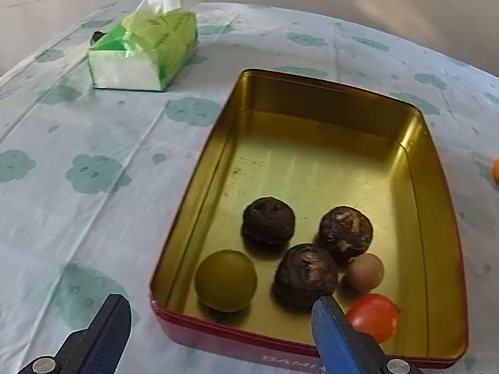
Relative to the camera, the yellow-green fruit located at [225, 277] sits at a depth of 179 mm.
Measured across, the yellow-green fruit located at [225, 277] comes to 35 mm.
The yellow-green fruit located at [225, 277] and the green tissue pack located at [142, 53] sit about 258 mm from each other.
The green tissue pack has a depth from the camera of 311 mm.
